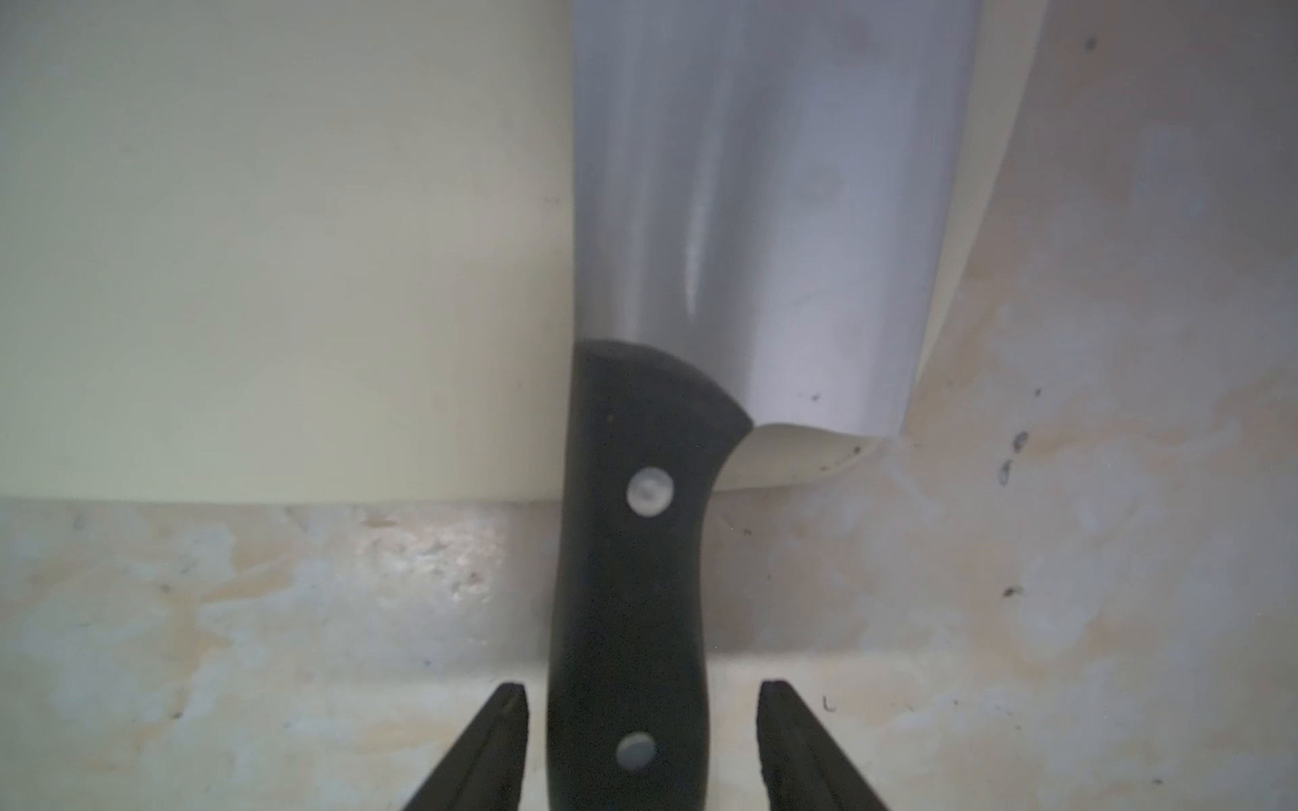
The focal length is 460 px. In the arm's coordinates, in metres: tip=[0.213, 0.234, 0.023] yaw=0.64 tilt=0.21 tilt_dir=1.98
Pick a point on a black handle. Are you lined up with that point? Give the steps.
Black handle: at (629, 597)
Spot straight below the gripper: (645, 676)
Offset right in the picture ≈ -0.004 m
Offset up in the picture ≈ 0.027 m
Picture right, in the arm's axes = (cos(yaw), sin(yaw)) = (cos(0.64), sin(0.64)) = (0.802, 0.597)
Picture up, in the arm's axes = (-sin(yaw), cos(yaw)) = (-0.597, 0.802)
Move = offset right × picture right + offset up × picture up = -0.004 × (0.802, 0.597) + 0.027 × (-0.597, 0.802) = (-0.019, 0.019) m
Goal = tip + move = (0.213, 0.234) + (-0.019, 0.019) = (0.194, 0.253) m
Distance to move = √((-0.019)² + 0.019²) = 0.027 m
Lined up (within 0.02 m)? 0.027 ≥ 0.02, so no
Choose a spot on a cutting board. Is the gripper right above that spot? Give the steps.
Cutting board: at (280, 245)
Spot straight below the gripper: (645, 676)
Offset right in the picture ≈ -0.060 m
Offset up in the picture ≈ 0.078 m
Picture right, in the arm's axes = (cos(yaw), sin(yaw)) = (cos(0.64), sin(0.64)) = (0.802, 0.597)
Picture up, in the arm's axes = (-sin(yaw), cos(yaw)) = (-0.597, 0.802)
Move = offset right × picture right + offset up × picture up = -0.060 × (0.802, 0.597) + 0.078 × (-0.597, 0.802) = (-0.095, 0.027) m
Goal = tip + move = (0.213, 0.234) + (-0.095, 0.027) = (0.118, 0.261) m
Distance to move = √((-0.095)² + 0.027²) = 0.099 m
Lined up (within 0.02 m)? 0.099 ≥ 0.02, so no
